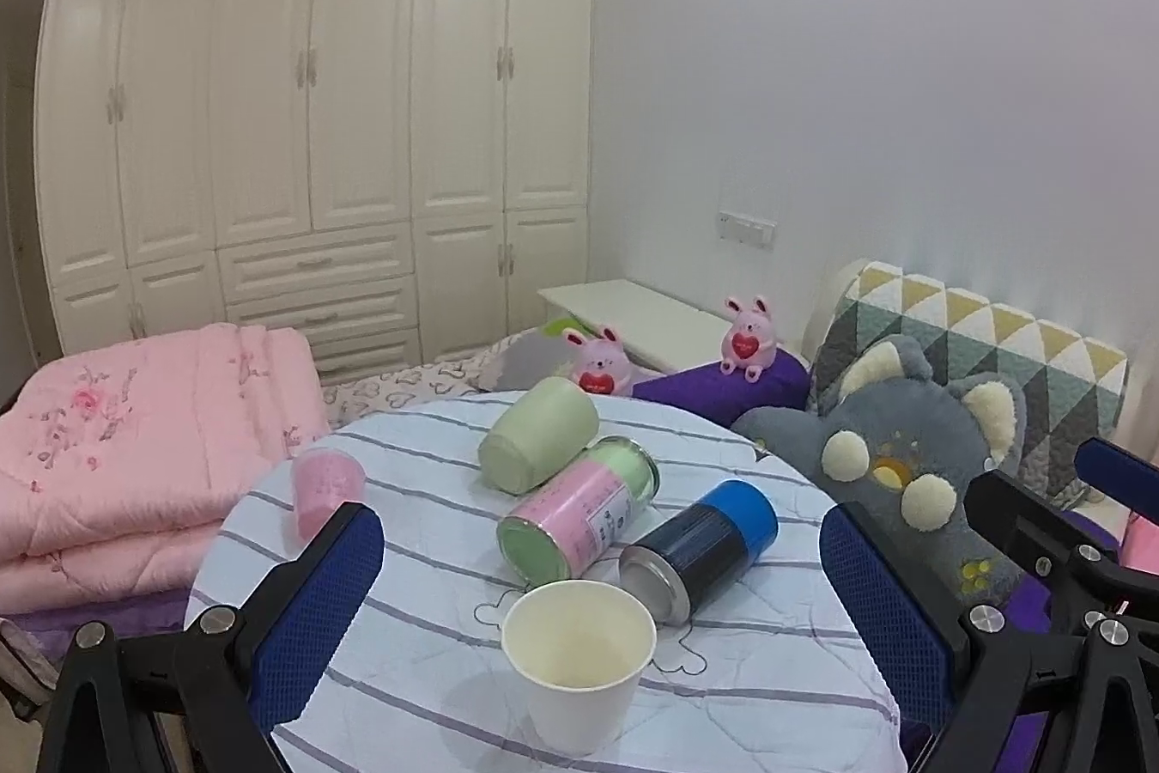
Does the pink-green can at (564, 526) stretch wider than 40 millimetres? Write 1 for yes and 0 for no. 1
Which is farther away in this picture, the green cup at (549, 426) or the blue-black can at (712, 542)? The green cup sits farther back.
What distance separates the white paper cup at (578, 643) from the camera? Its depth is about 264 millimetres.
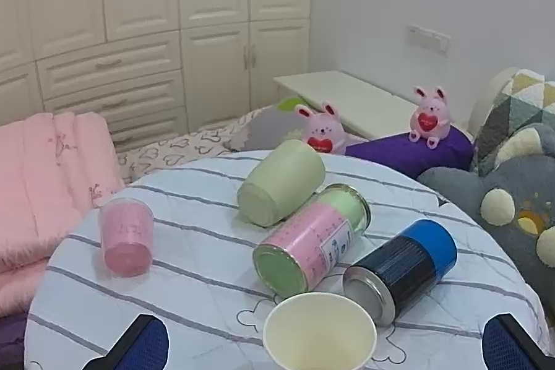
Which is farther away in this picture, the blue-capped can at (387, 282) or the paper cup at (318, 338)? The blue-capped can sits farther back.
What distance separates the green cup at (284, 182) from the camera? Its depth is about 456 millimetres.
